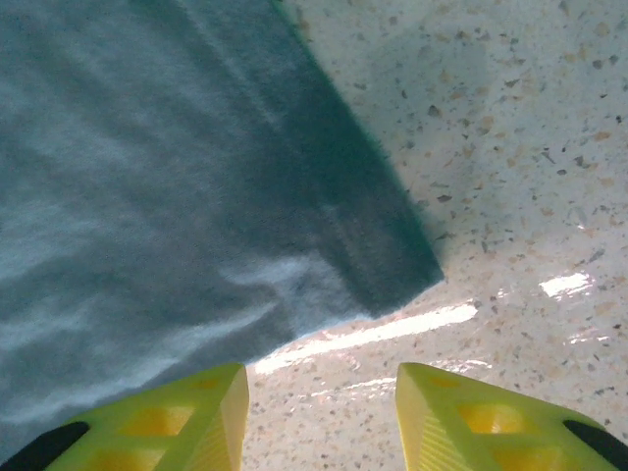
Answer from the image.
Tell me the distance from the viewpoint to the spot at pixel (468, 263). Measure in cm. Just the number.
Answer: 11.6
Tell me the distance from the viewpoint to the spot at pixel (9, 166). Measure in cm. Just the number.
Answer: 14.5
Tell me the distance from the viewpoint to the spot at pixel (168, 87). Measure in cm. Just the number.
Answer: 11.9
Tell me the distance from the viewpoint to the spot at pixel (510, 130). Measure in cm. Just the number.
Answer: 10.1
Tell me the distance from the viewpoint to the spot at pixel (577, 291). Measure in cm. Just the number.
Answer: 11.1
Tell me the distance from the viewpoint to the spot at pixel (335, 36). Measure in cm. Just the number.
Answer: 10.3
